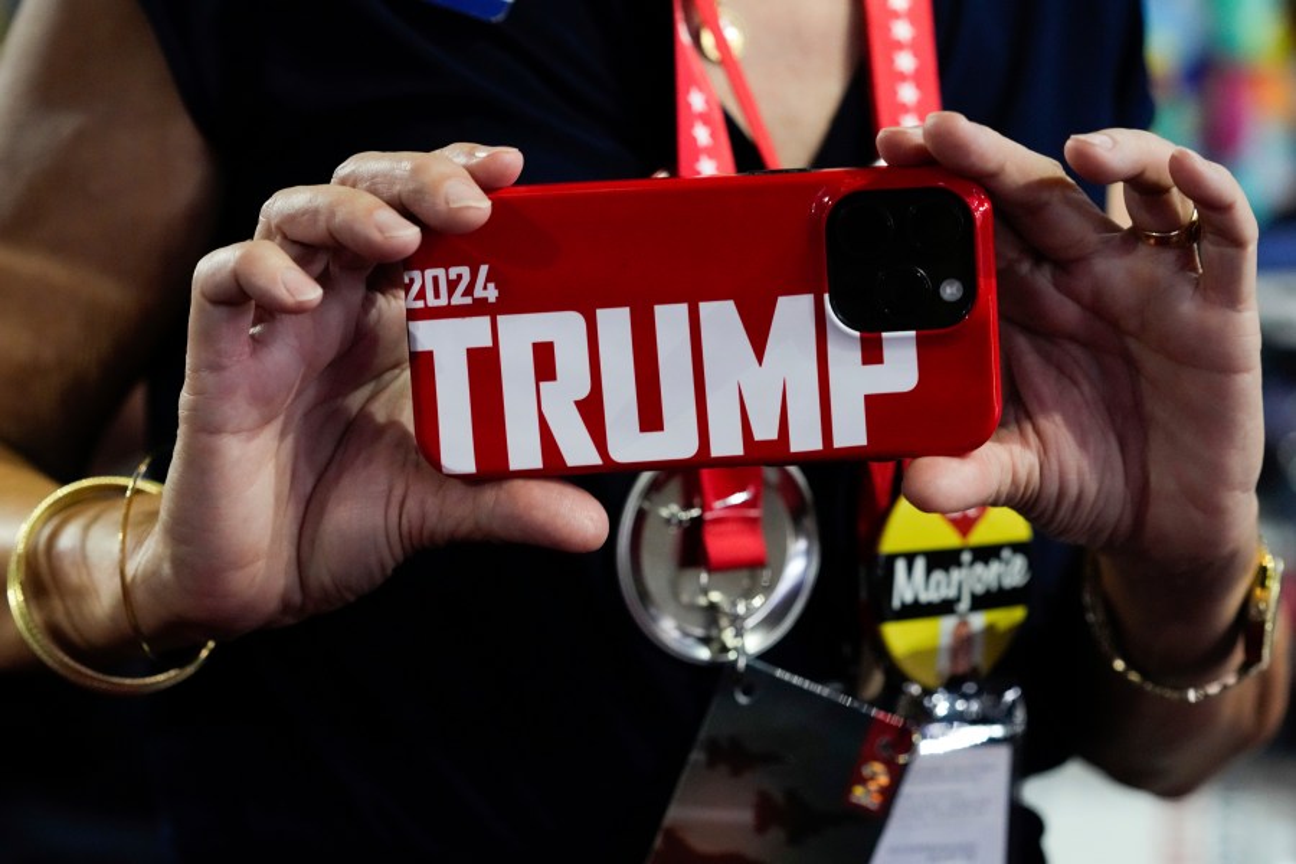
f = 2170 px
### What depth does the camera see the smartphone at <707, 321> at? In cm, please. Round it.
Close to 58 cm.

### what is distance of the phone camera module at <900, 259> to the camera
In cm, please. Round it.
Roughly 58 cm from the viewpoint.

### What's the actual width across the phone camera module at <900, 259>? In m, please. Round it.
0.04 m or so.

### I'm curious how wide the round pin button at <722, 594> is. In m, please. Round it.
Maybe 0.06 m.

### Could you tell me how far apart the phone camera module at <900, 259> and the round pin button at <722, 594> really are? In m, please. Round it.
approx 0.15 m

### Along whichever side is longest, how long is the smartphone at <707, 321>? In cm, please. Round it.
Approximately 16 cm.

